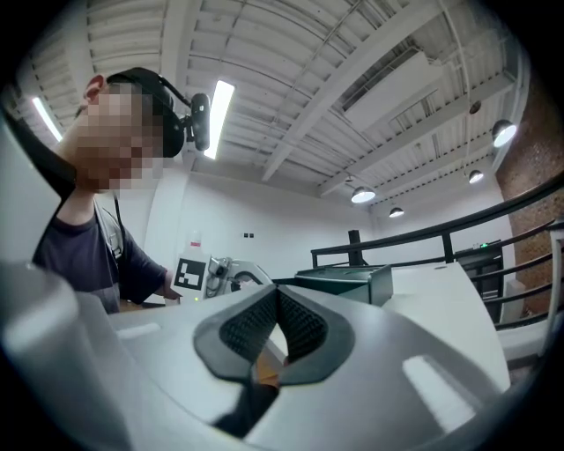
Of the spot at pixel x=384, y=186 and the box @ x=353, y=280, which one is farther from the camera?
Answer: the spot at pixel x=384, y=186
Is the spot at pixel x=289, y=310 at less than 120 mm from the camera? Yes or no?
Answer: yes
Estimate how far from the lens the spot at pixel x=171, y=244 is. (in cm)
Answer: 190.0 cm
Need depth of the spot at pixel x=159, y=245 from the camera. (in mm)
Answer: 1790 mm
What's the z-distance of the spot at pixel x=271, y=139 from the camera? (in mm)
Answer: 2229 mm
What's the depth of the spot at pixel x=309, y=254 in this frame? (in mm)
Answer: 3169 mm
